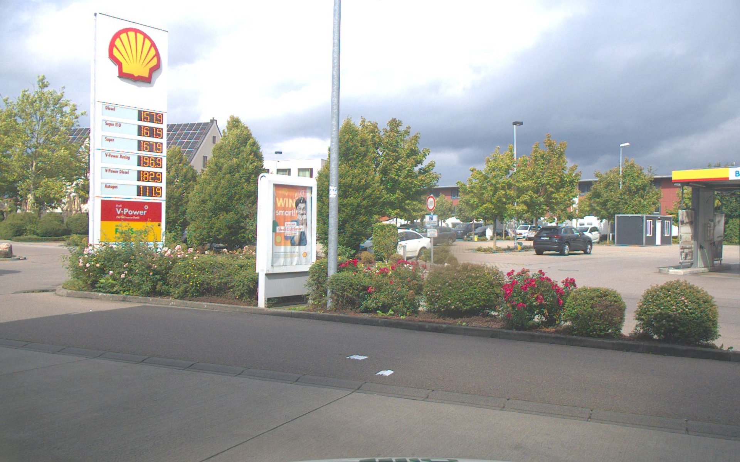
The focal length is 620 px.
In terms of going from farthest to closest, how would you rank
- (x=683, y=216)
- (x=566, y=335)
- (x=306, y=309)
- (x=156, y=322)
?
1. (x=683, y=216)
2. (x=306, y=309)
3. (x=156, y=322)
4. (x=566, y=335)

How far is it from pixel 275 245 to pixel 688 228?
17764 mm

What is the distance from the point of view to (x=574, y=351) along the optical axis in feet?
27.5

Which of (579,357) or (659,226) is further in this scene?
(659,226)

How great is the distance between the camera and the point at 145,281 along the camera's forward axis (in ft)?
46.0

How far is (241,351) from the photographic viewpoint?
8.18 meters

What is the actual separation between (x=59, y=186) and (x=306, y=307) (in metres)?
55.9

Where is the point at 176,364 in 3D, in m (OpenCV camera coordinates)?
(-2.40, 1.57, 7.49)

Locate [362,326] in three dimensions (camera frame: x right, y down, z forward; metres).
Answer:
(-0.23, 1.56, 10.27)

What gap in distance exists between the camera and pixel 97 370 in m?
7.19

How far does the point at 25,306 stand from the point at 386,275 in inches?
298

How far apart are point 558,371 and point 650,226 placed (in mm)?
47260

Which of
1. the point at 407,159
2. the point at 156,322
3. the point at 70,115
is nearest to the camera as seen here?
the point at 156,322

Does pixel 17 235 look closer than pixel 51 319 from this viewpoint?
No

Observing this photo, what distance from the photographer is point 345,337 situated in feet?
30.0

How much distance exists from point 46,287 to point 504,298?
1470 cm

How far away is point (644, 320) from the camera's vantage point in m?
8.73

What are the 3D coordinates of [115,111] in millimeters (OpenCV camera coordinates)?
(-7083, -3012, 16922)

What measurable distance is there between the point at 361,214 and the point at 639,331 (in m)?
18.4

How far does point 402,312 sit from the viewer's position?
35.4 ft

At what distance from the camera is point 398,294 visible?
10812 millimetres

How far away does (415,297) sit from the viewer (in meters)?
10.6

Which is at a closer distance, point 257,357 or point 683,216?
point 257,357
